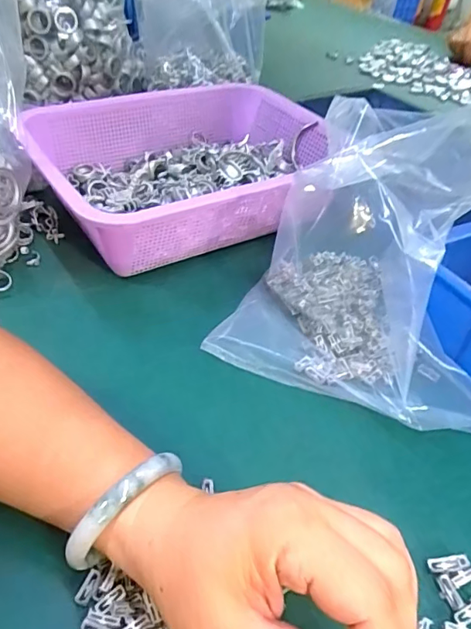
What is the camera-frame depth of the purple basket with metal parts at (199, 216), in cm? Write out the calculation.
Edges: (37, 170), (326, 131)
Real span across the line of sight ≈ 29.1 cm
Apparent span = √((326 - 37)² + (170 - 131)²) = 292 px
Focal length ≈ 490 px
Distance = focal length × real span / apparent span = 490 × 29.1 / 292 = 48.8 cm
